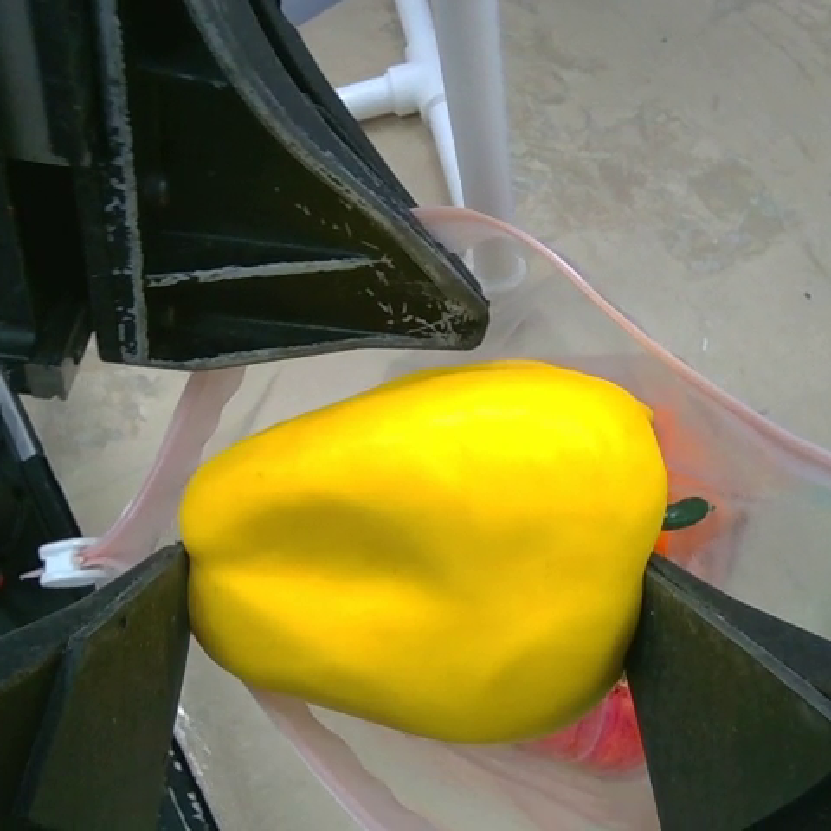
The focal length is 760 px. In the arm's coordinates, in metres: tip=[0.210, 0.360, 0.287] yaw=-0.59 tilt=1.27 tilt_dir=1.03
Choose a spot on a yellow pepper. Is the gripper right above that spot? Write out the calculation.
Yellow pepper: pixel (425, 546)
Spot straight below the gripper: (409, 558)
Gap right in the image: about 0.007 m
Gap up in the image: about -0.007 m
Image right, in the arm's axes = (cos(yaw), sin(yaw)) = (cos(-0.59), sin(-0.59)) = (0.831, -0.556)
Image up, in the arm's axes = (-sin(yaw), cos(yaw)) = (0.556, 0.831)
Move = gap right * image right + gap up * image up = 0.007 * (0.831, -0.556) + (-0.007) * (0.556, 0.831) = (0.002, -0.010) m
New position = tip + move = (0.210, 0.360) + (0.002, -0.010) = (0.212, 0.350) m
Distance to move = sqrt(0.002^2 + (-0.010)^2) = 0.010 m
Lined up (within 0.02 m)? 0.010 < 0.02, so yes
